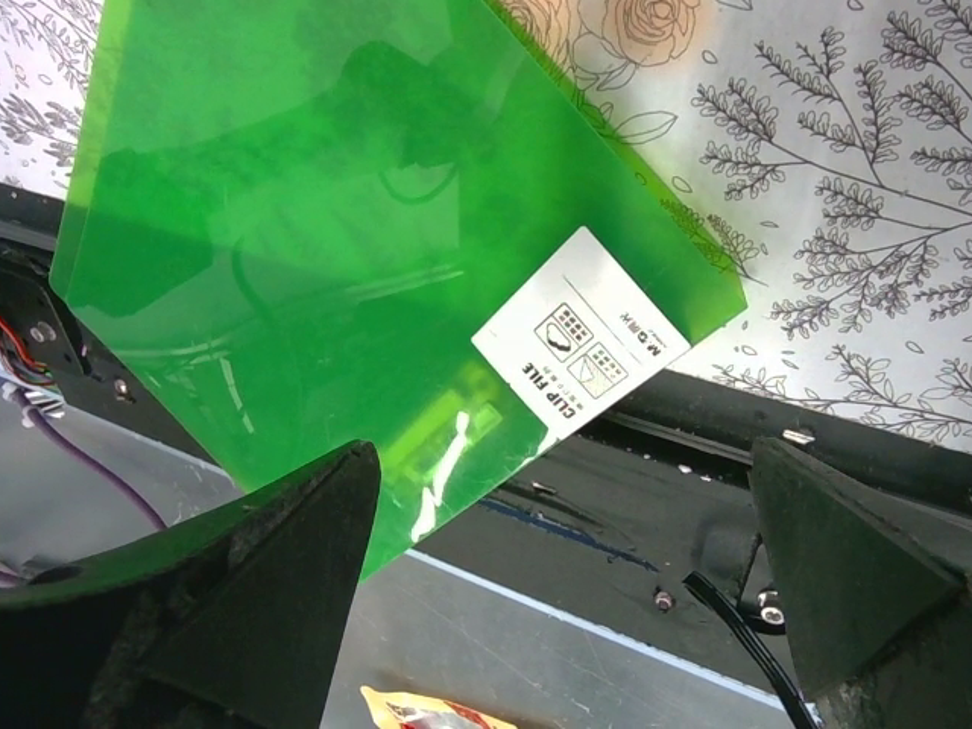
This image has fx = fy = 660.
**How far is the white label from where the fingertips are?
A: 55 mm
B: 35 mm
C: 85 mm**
C

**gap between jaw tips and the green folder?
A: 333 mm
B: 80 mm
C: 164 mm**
C

